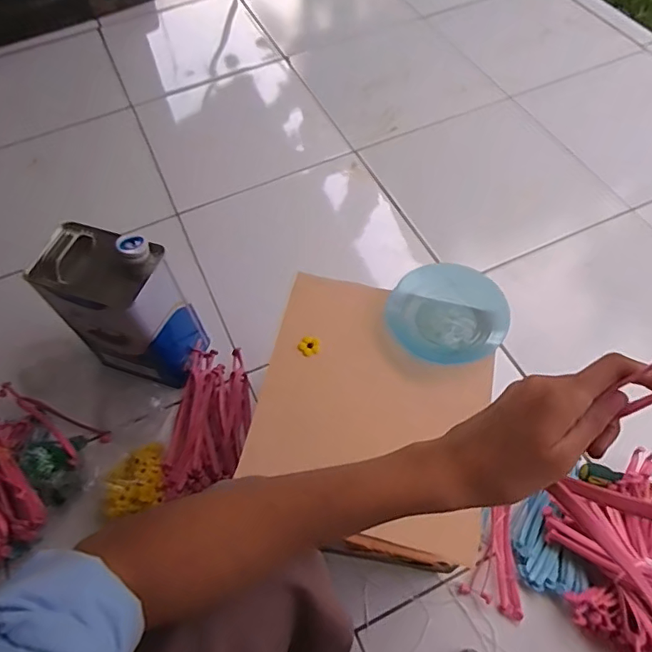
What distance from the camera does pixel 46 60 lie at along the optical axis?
111.7 cm

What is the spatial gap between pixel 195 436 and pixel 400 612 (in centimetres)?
35.4

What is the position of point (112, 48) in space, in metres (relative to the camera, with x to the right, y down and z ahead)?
(-0.560, -0.729, 1.330)

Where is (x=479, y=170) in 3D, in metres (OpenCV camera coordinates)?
(0.333, -0.338, 1.104)

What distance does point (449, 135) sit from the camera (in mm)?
1090

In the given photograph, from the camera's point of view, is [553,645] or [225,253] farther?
[225,253]

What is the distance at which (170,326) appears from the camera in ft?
2.499

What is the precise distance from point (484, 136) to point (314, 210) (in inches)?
15.89

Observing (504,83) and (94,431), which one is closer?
(94,431)

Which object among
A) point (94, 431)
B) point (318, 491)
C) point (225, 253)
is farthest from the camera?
point (225, 253)

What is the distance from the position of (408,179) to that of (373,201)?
14.8 centimetres

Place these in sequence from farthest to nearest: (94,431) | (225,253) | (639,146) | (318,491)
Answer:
(639,146), (225,253), (94,431), (318,491)

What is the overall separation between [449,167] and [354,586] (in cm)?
85.2

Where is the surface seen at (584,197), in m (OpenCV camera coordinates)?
(0.536, -0.266, 1.052)

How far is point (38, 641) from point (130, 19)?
145.5 centimetres

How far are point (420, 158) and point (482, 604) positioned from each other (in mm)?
855

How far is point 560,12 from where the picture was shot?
129.3 centimetres

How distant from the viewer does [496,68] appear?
1.395m

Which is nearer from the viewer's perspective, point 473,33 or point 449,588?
point 449,588

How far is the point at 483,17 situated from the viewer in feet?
4.456

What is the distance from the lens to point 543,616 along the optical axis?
0.624 meters

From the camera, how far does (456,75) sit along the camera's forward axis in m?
1.122

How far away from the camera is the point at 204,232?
978 millimetres
